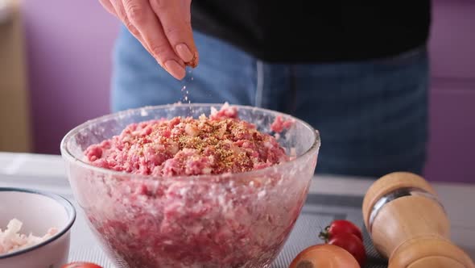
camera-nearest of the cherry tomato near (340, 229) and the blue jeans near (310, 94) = The cherry tomato.
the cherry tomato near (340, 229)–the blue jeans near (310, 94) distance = 30.9 centimetres.
